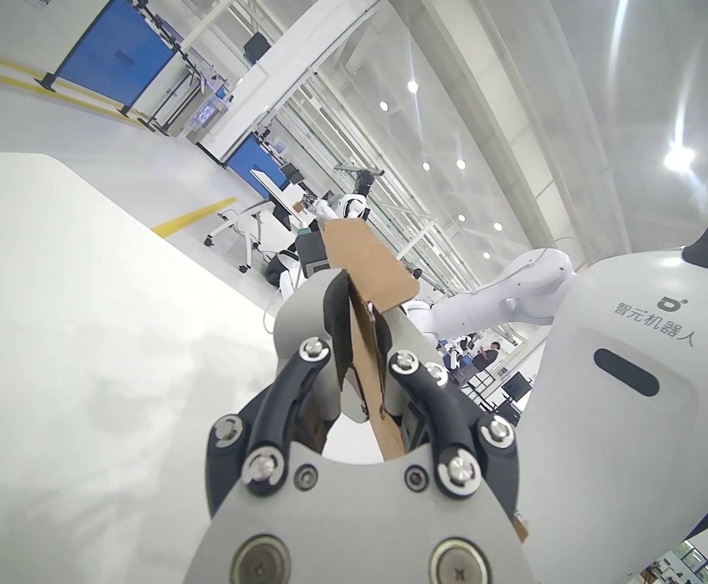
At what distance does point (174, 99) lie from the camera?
3.666m

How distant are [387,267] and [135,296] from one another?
0.435 metres

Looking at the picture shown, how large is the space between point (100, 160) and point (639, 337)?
9.887 ft

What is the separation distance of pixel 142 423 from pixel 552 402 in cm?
47.7

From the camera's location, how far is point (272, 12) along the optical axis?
4.050 m

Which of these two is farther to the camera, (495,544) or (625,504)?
(625,504)

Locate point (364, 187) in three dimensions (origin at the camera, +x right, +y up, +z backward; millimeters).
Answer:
(33, 1084, -2731)

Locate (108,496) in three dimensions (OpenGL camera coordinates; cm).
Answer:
(-20.4, -16.4, -19.2)

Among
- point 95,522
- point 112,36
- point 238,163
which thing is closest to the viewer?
point 95,522

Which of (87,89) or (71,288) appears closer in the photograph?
(71,288)

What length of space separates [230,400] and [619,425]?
18.61 inches

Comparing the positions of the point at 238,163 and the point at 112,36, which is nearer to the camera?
the point at 112,36

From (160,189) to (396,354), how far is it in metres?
3.126

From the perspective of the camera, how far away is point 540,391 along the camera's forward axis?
14.08 inches

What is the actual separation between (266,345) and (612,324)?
22.22 inches

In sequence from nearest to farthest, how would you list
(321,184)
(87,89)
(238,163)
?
(87,89) < (238,163) < (321,184)

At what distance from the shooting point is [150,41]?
2.490m

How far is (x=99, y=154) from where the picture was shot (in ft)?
6.380

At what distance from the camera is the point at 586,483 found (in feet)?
0.873

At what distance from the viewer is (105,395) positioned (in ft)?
0.818

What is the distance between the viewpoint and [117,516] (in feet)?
0.610

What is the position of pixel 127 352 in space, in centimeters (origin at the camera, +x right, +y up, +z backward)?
(-28.3, -7.2, -30.5)

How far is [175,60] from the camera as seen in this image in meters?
3.035
